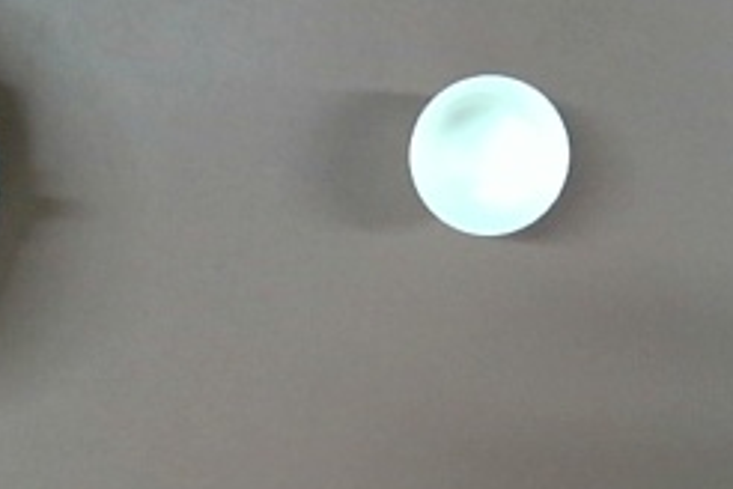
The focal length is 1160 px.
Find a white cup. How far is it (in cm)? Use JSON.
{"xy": [493, 138], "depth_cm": 58.4}
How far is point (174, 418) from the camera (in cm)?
66.2
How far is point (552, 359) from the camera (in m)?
0.656
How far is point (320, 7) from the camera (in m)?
0.635
